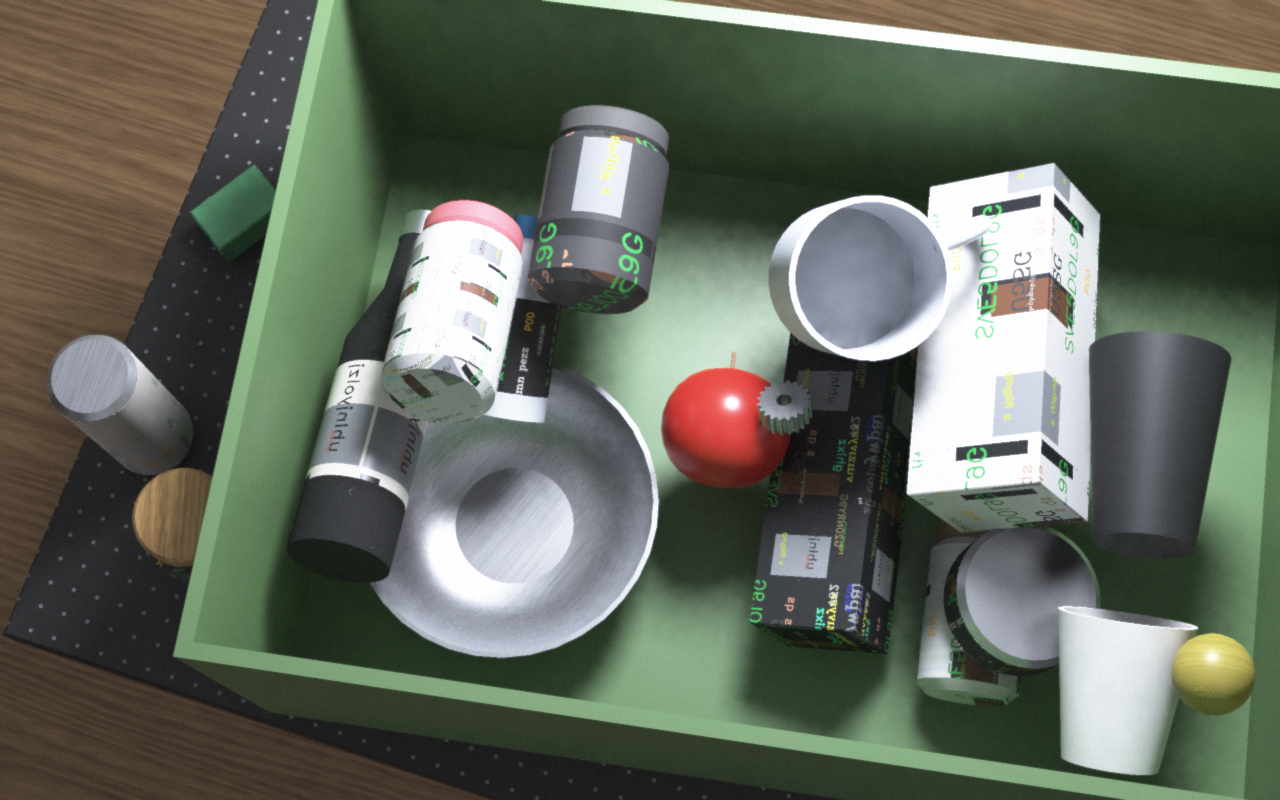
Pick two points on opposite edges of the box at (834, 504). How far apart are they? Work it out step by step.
Physical size: about 17.5 cm
Endpoints: (817, 648), (852, 358)
Size in pixels = sqrt((852 - 817)^2 + (648 - 358)^2) = 292 px
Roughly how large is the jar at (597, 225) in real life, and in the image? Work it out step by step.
Physical size: about 11.9 cm
Endpoints: (583, 311), (617, 107)
Size in pixels = sqrt((617 - 583)^2 + (311 - 107)^2) = 207 px
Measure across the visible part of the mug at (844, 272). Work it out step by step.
Physical size: about 10.7 cm
Endpoints: (771, 258), (950, 293)
Size in pixels = sqrt((950 - 771)^2 + (293 - 258)^2) = 182 px
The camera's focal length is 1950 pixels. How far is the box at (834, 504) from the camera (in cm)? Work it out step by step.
Depth = focal length * physical size / size in pixels = 1950 * 17.5 / 292 = 116.9 cm
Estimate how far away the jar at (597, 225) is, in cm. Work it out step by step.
Depth = focal length * physical size / size in pixels = 1950 * 11.9 / 207 = 112.1 cm
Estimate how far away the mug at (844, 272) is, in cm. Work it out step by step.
Depth = focal length * physical size / size in pixels = 1950 * 10.7 / 182 = 114.6 cm
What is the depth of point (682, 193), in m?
1.286
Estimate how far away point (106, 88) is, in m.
2.032
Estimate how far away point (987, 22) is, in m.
2.011
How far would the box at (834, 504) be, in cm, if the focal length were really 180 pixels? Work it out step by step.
Depth = focal length * physical size / size in pixels = 180 * 17.5 / 292 = 10.8 cm
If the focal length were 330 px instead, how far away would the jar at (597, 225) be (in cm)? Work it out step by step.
Depth = focal length * physical size / size in pixels = 330 * 11.9 / 207 = 19.0 cm
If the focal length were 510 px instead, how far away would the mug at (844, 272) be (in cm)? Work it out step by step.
Depth = focal length * physical size / size in pixels = 510 * 10.7 / 182 = 30.0 cm
